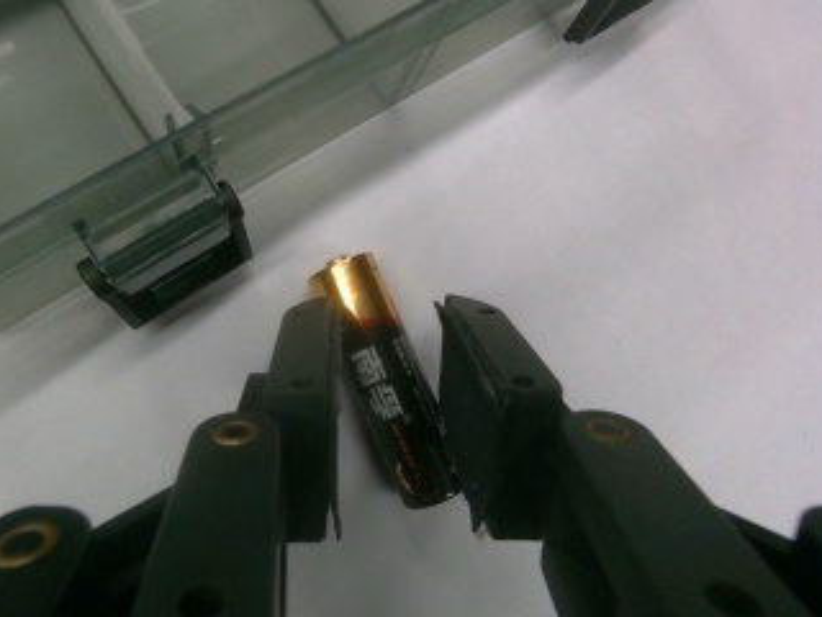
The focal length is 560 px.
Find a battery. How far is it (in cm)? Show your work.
Location: (389, 386)
Edge pixels: (334, 259), (439, 502)
Size in the image = √((439 − 334)² + (502 − 259)²) = 265 px
Real size ≈ 4.4 cm
Distance from the camera = focal length × real size ÷ size in the image = 560 × 4.4 ÷ 265 = 9.3 cm
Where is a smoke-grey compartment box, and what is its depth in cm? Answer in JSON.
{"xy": [21, 132], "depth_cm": 11.1}
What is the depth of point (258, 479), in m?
0.060
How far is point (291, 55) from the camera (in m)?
0.123
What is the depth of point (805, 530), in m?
0.056
